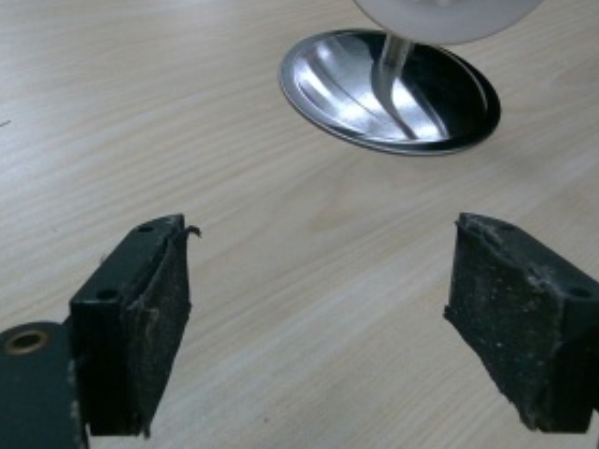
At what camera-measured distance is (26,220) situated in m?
0.200

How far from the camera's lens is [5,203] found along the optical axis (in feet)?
0.674

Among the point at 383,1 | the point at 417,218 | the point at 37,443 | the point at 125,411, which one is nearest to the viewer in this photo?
the point at 37,443

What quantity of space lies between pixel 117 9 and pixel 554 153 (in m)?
0.323

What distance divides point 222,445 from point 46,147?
0.568ft

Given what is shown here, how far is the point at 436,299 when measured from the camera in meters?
0.202

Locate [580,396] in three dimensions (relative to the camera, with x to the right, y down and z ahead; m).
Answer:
(0.042, 0.026, 0.072)

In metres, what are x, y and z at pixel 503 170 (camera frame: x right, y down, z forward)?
(0.117, -0.031, 0.269)

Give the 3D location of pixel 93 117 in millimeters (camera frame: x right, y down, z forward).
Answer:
(-115, -60, 254)

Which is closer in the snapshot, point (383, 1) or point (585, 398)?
point (585, 398)

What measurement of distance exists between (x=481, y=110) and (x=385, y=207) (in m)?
0.118

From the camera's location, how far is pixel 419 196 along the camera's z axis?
24.5cm

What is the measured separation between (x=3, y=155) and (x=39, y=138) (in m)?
0.020

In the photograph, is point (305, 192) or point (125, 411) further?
point (305, 192)

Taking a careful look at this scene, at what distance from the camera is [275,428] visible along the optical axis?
157 millimetres

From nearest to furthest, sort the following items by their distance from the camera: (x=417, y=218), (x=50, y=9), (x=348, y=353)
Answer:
(x=348, y=353), (x=417, y=218), (x=50, y=9)

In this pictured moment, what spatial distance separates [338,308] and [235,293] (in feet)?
0.139

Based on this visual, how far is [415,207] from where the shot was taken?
0.782 feet

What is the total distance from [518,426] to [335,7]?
0.344 meters

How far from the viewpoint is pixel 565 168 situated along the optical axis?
0.278 meters

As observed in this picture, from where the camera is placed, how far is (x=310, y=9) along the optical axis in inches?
15.04

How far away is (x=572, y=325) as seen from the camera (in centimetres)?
6.9

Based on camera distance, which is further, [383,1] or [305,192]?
[305,192]
